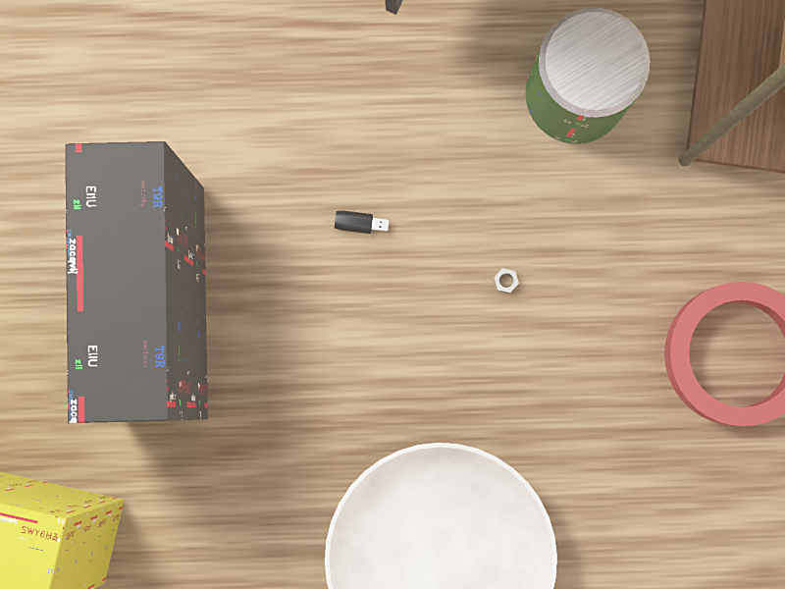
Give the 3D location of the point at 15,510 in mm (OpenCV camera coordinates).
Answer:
(-223, 128, 904)

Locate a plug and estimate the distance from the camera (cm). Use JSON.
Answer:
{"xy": [359, 222], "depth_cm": 110.4}

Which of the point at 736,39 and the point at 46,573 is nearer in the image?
the point at 46,573

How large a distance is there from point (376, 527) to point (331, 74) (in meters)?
0.33

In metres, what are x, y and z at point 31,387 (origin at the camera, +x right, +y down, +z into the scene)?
(-0.261, 0.067, 1.105)

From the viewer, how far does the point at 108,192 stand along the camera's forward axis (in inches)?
36.24

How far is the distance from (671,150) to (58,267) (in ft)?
1.49

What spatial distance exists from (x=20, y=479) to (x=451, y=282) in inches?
13.28

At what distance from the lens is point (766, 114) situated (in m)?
1.11

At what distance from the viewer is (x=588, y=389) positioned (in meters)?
1.11

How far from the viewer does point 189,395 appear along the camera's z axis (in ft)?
3.31

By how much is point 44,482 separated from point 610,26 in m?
0.51

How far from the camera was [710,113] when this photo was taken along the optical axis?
1.11m

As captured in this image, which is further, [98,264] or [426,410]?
[426,410]

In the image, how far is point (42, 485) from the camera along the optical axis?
3.508 feet

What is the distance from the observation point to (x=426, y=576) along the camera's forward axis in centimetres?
109.1

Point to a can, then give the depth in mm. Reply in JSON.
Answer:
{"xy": [587, 75], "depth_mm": 1012}

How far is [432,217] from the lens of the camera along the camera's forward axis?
1115mm
